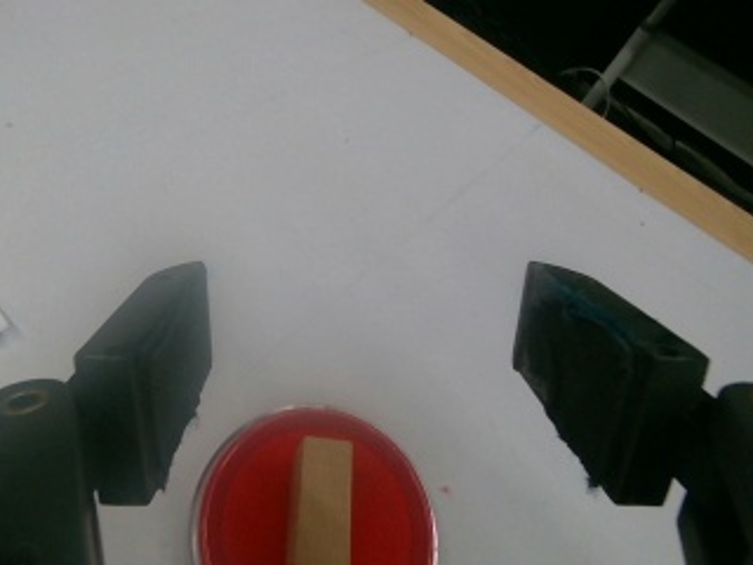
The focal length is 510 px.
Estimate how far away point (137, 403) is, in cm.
7.0
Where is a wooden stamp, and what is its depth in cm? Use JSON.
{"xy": [323, 500], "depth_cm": 14.2}
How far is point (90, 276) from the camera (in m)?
0.21
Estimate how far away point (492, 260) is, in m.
0.27
